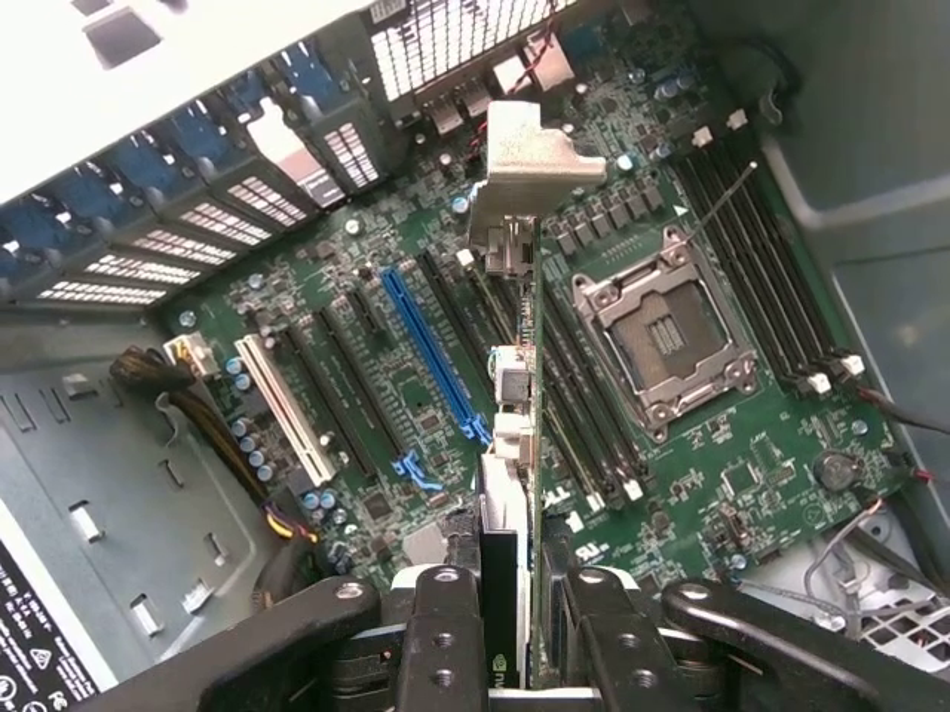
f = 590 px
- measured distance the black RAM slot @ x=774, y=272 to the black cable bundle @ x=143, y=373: 0.313 m.
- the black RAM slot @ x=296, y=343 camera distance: 0.306 m.
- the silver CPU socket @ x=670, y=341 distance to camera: 0.314 m.
